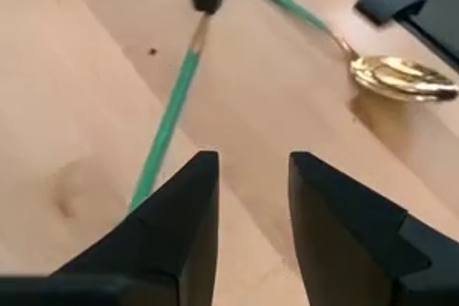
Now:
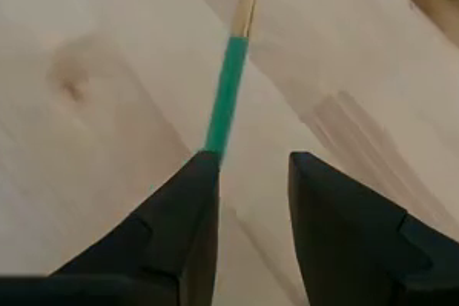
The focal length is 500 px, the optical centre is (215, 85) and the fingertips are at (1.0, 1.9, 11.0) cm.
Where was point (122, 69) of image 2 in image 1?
[105, 188]
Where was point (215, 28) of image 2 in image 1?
[186, 147]
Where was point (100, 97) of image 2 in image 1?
[86, 212]
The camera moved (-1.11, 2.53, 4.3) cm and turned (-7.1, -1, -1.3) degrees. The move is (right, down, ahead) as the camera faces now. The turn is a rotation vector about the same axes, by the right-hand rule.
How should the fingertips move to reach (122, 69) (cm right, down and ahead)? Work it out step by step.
In image 1: (105, 188)
Lens distortion: small
Corrected for the turn = (105, 188) rotated by (7.1, 1, 1.3) degrees = (114, 122)
Shift in y = 122 - 69 = 53 px
Pixels from centre = 122 - 85 = 37 px
Depth = (focal length * move down - pixels from centre * move ahead) / shift = (500 * 2.53 - 37 * 4.3) / 53 = (1265 - 159.1) / 53 = 1105.9 / 53 = 20.9 cm
Right of the camera = (x - centre x) * depth / focal length = (122 - 215) * 20.9 / 500 = -3.9 cm
Down from the camera = (y - centre y) * depth / focal length = (69 - 85) * 20.9 / 500 = -0.7 cm
From the fingertips = (right, down, depth) - fingertips = (-3.9, -0.7, 20.9) - (1.0, 1.9, 11.0) = (-4.9, -2.6, 9.9) cm
Would the fingertips close on that exact spot? no
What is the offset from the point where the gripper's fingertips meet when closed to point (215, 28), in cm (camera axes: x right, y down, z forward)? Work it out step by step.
In image 1: (186, 147)
Lens distortion: small
Corrected for the turn = (186, 147) rotated by (7.1, 1, 1.3) degrees = (194, 84)
Shift in y = 84 - 28 = 56 px
Pixels from centre = 84 - 85 = -1 px
Depth = (focal length * move down - pixels from centre * move ahead) / shift = (500 * 2.53 - (-1) * 4.3) / 56 = (1265 - (-4.3)) / 56 = 1269.3 / 56 = 22.7 cm
Right of the camera = (x - centre x) * depth / focal length = (215 - 215) * 22.7 / 500 = 0.0 cm
Down from the camera = (y - centre y) * depth / focal length = (28 - 85) * 22.7 / 500 = -2.6 cm
From the fingertips = (right, down, depth) - fingertips = (0.0, -2.6, 22.7) - (1.0, 1.9, 11.0) = (-1.0, -4.5, 11.7) cm
Would the fingertips close on that exact spot? no
